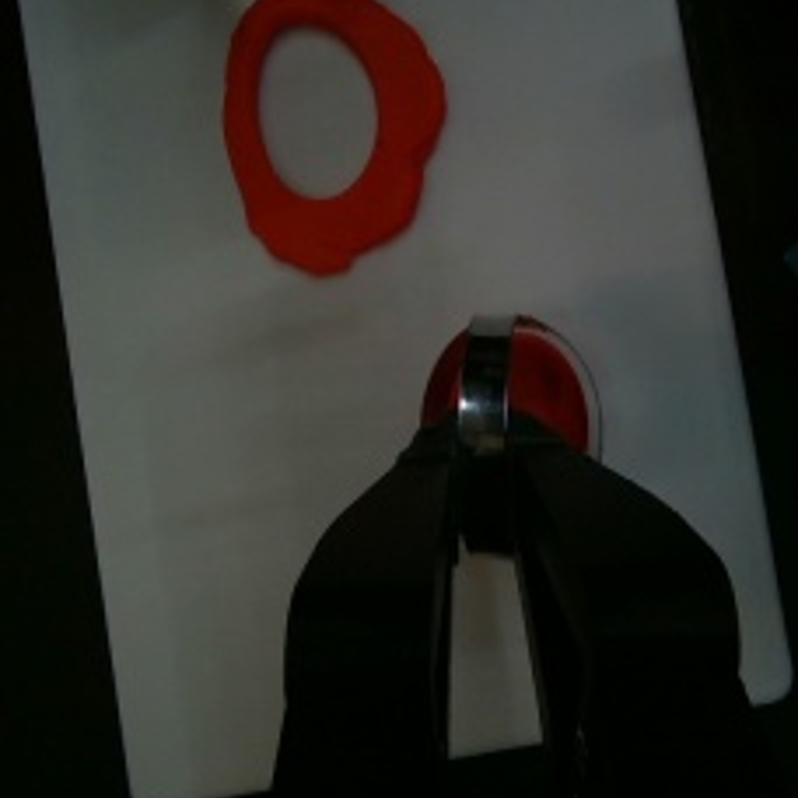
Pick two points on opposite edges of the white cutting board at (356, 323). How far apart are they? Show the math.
Physical span ~ 26.9 cm
Opposite edges: (76, 365), (723, 270)
Apparent span = sqrt((723 - 76)**2 + (365 - 270)**2) = 654 px
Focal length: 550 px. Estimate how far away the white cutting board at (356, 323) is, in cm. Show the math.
Distance from the camera = focal length * physical span / apparent span = 550 * 26.9 / 654 = 22.6 cm
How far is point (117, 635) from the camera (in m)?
0.238
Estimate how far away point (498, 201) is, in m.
0.210
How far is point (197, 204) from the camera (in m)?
0.231
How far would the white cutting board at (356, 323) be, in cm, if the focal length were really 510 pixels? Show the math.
Distance from the camera = focal length * physical span / apparent span = 510 * 26.9 / 654 = 21.0 cm
